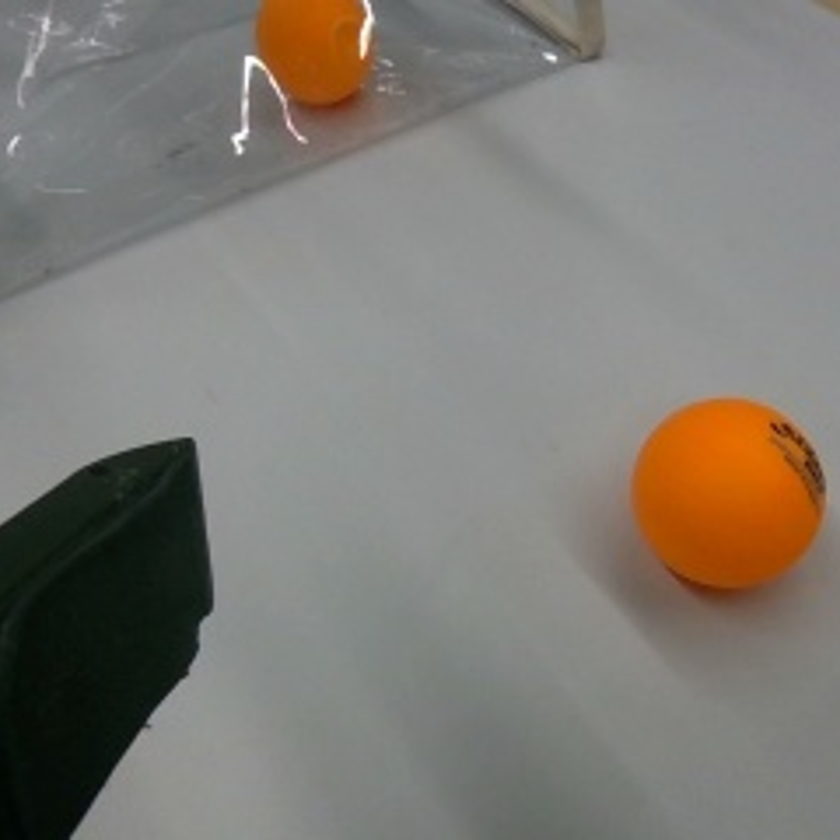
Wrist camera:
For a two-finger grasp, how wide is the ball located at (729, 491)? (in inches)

1.5 in or so.

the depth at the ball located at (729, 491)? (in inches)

That's 5.7 in.

